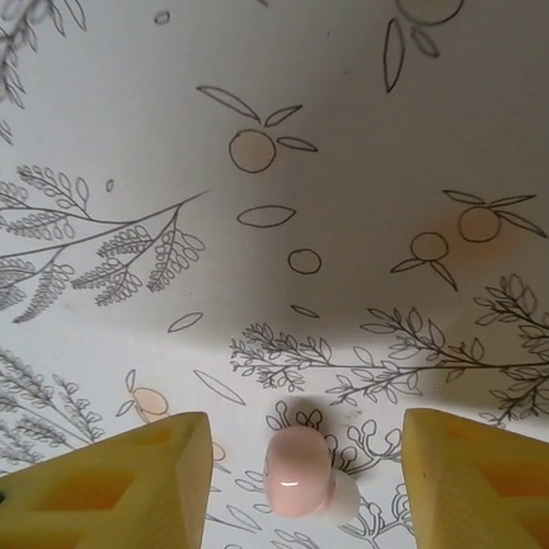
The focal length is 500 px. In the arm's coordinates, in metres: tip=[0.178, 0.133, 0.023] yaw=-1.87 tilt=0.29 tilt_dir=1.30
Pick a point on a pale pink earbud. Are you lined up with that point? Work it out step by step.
Pale pink earbud: pixel (301, 482)
Spot straight below the gripper: (326, 381)
Gap right in the picture ≈ -0.003 m
Gap up in the picture ≈ -0.019 m
Picture right, in the arm's axes = (cos(yaw), sin(yaw)) = (cos(-1.87), sin(-1.87)) = (-0.295, -0.956)
Picture up, in the arm's axes = (-sin(yaw), cos(yaw)) = (0.956, -0.295)
Move = gap right × picture right + gap up × picture up = -0.003 × (-0.295, -0.956) + (-0.019) × (0.956, -0.295) = (-0.017, 0.008) m
Target = tip + move = (0.178, 0.133) + (-0.017, 0.008) = (0.161, 0.141) m
Length of the move = √((-0.017)² + 0.008²) = 0.019 m
Lined up (within 0.02 m)? 0.019 < 0.02, so yes
